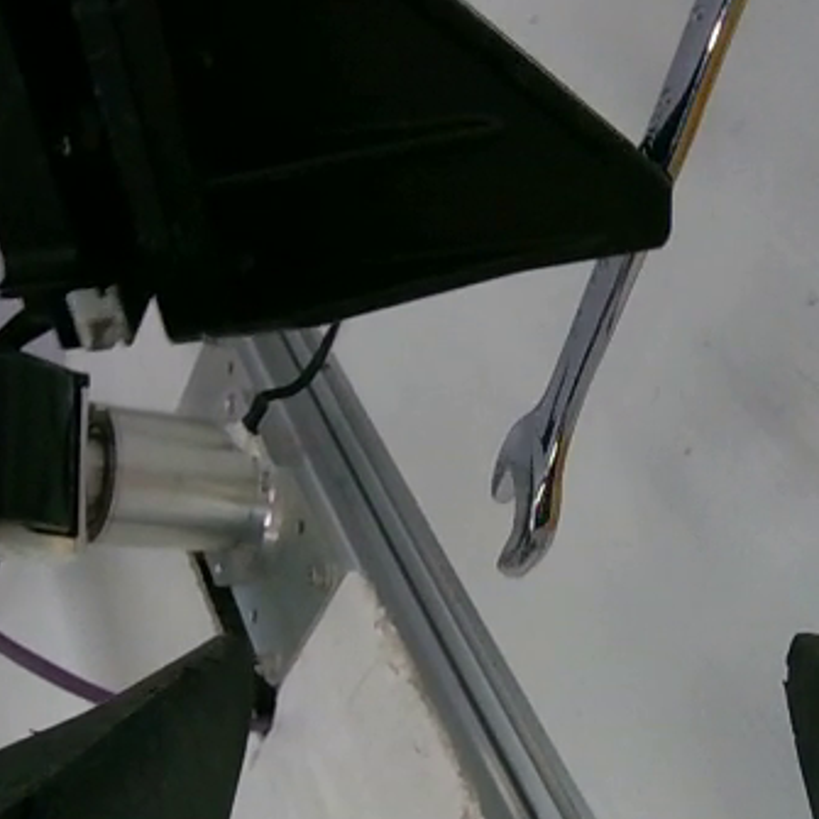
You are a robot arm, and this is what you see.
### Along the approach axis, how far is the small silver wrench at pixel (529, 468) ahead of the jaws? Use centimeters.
About 6.7 cm.

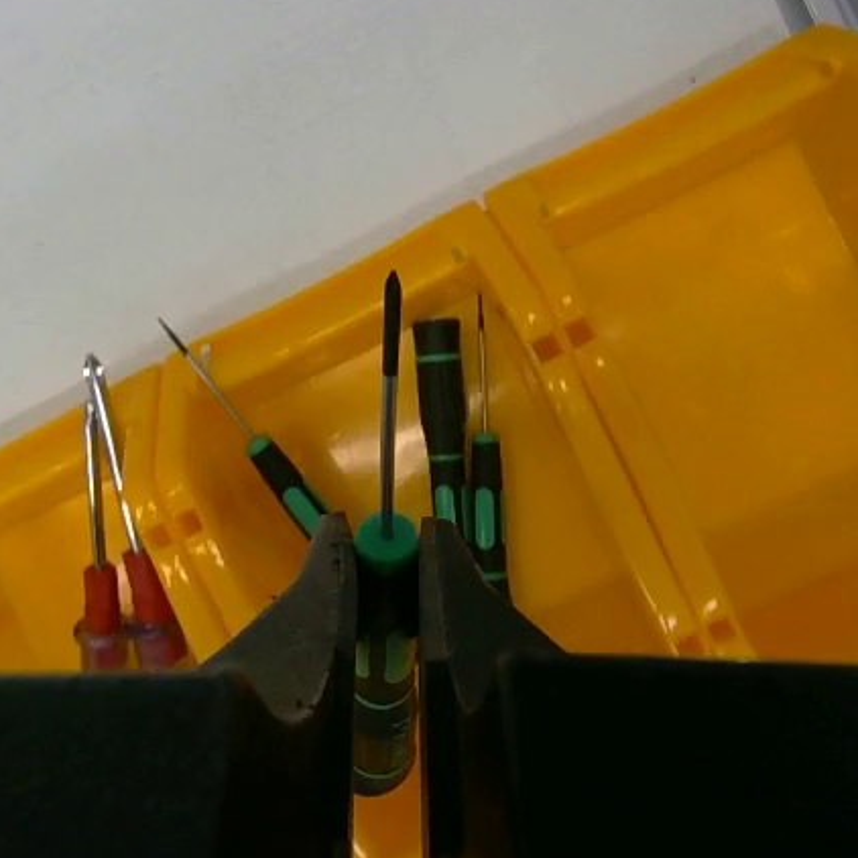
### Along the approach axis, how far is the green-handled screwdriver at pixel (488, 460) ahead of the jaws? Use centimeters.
About 8.9 cm.

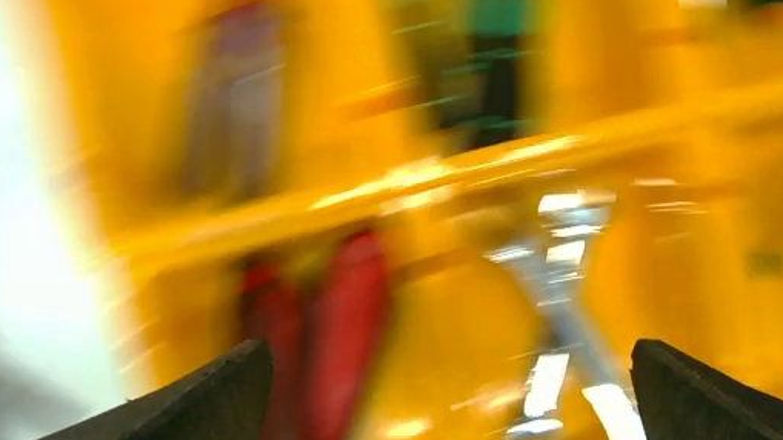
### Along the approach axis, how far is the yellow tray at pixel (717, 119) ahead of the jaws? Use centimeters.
About 12.9 cm.

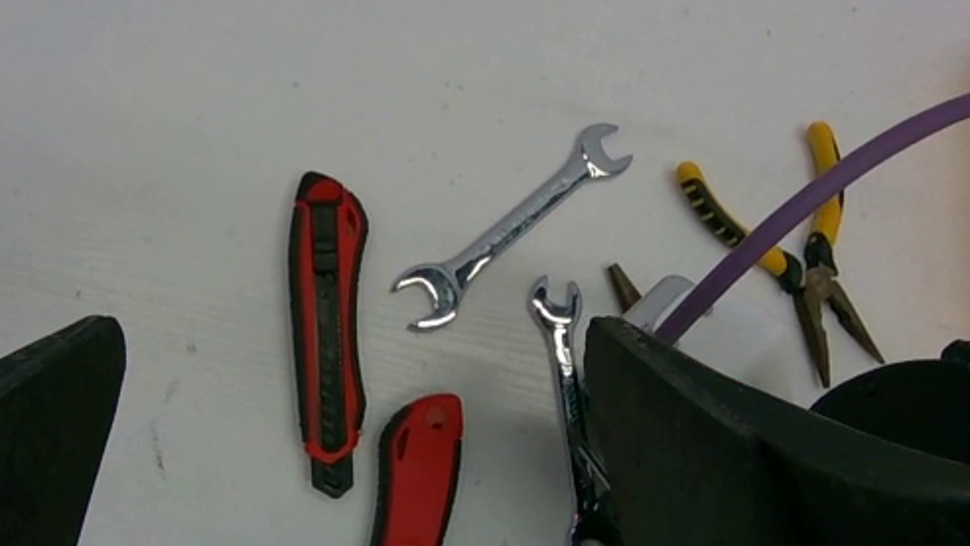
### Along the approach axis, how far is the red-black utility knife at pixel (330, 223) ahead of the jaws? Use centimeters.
About 17.2 cm.

